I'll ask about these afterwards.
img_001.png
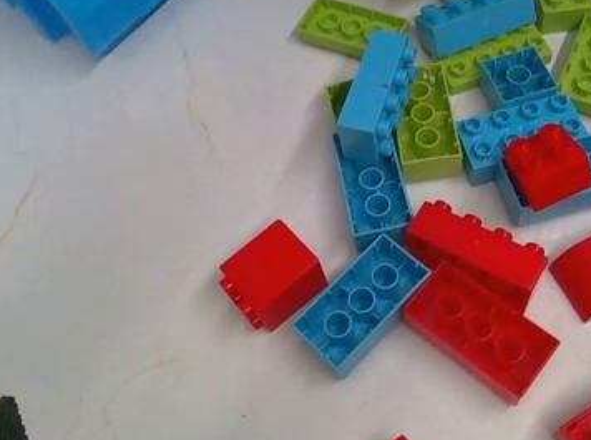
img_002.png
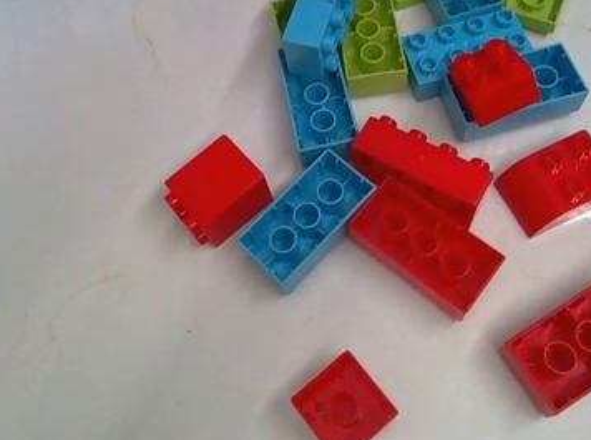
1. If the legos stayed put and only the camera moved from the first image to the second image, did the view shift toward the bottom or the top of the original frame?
the bottom
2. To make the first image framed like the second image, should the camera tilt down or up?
down
